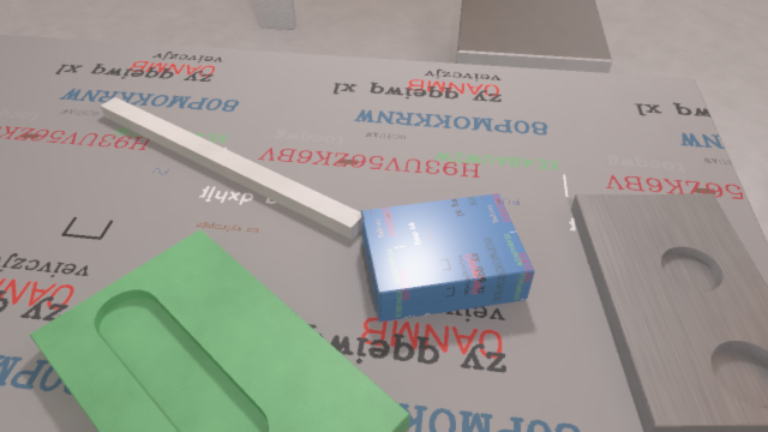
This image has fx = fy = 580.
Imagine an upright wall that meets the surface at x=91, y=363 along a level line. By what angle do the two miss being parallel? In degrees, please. 90
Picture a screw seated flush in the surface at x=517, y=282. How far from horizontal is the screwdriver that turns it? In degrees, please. 0
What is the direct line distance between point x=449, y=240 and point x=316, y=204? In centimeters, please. 9.8
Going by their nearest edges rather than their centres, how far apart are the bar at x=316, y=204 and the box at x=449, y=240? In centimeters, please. 0.6
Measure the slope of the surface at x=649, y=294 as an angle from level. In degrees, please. 0
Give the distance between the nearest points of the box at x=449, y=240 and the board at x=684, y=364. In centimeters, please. 4.4
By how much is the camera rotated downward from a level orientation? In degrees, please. 45
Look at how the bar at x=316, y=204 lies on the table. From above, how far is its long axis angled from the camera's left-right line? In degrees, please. 33
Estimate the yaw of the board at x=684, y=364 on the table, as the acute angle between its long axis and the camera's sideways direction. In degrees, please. 90
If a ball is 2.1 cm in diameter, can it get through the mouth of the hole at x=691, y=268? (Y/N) Y
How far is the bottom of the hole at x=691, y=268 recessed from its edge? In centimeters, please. 0.6
